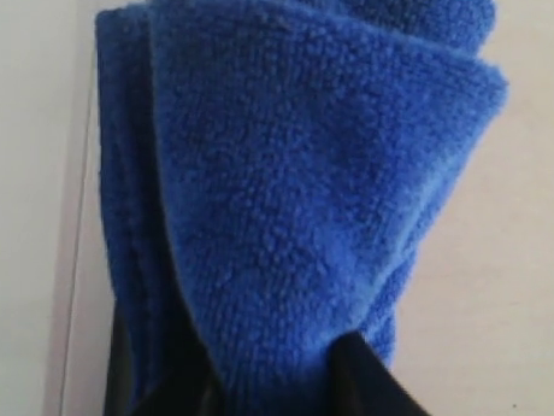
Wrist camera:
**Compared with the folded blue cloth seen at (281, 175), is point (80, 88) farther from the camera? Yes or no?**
Yes

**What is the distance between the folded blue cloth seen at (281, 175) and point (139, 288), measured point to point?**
Approximately 36 mm

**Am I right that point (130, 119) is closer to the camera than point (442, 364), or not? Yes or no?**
Yes

